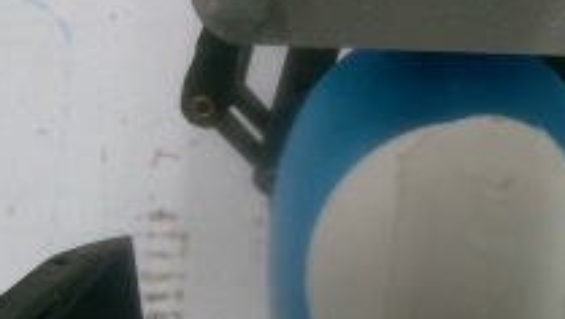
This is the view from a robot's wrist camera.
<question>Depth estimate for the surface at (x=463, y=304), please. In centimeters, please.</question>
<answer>Looks like 5.9 centimeters.</answer>
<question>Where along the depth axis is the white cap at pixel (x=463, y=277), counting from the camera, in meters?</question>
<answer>About 0.058 meters from the camera.</answer>
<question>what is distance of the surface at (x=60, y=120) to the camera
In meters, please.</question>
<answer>The camera is 0.350 meters from the surface at (x=60, y=120).</answer>
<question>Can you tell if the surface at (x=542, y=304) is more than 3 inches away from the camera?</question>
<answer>No</answer>
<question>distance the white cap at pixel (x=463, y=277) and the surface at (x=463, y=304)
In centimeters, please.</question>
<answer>Looks like 0.3 centimeters.</answer>
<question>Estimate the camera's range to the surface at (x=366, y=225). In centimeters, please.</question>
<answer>Estimated at 6.2 centimeters.</answer>
